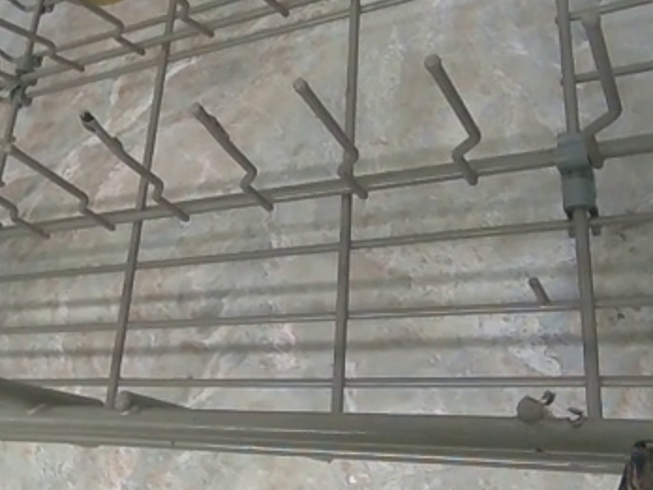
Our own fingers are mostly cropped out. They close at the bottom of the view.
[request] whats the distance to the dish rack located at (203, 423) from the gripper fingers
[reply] 66 millimeters
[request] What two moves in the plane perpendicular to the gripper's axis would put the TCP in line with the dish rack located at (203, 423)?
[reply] left: 12 millimeters, down: 37 millimeters
